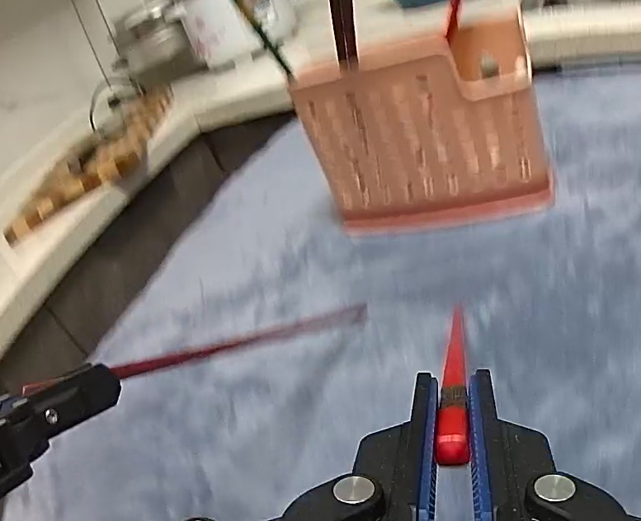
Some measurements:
pixel x=321, y=185 distance to camera (m) ... 0.547
pixel x=209, y=393 z distance from camera (m) ... 0.358
spatial distance pixel x=195, y=448 to pixel x=147, y=234 (m) ... 0.551
